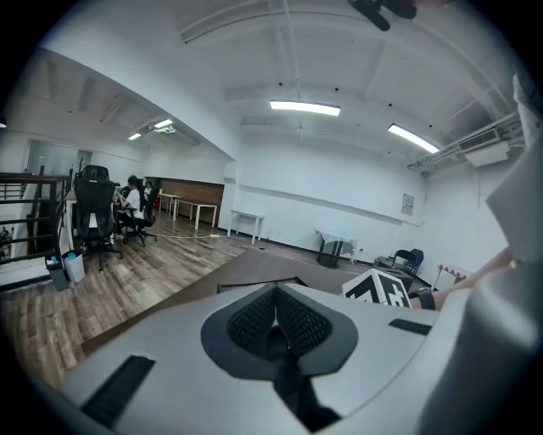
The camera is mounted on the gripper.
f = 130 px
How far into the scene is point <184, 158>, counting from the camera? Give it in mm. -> about 4313 millimetres
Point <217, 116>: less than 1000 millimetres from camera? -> no
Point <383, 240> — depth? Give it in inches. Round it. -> about 124 inches
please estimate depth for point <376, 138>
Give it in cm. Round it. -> about 259 centimetres
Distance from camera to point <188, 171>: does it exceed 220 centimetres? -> yes
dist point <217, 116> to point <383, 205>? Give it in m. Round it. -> about 4.92 metres
